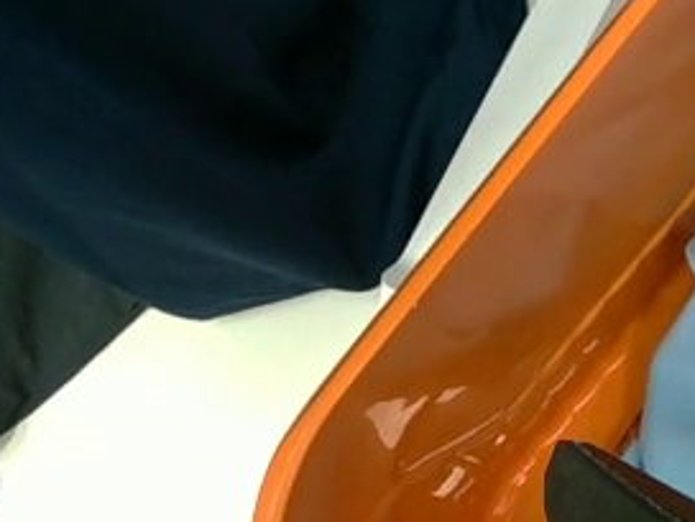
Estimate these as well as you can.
farthest of point (295, 410) and point (629, 490): point (295, 410)
point (287, 113) camera range (centimeters): 37
further back: point (594, 223) or point (507, 34): point (507, 34)
point (680, 129) depth value (centimeters): 29
Euclidean point (295, 410)–point (507, 34) (centimeters): 18
d(point (680, 129), point (594, 223)) (centimeters): 4
camera range to point (100, 34) (centimeters): 28
point (629, 490) → point (100, 34) length (centimeters): 21
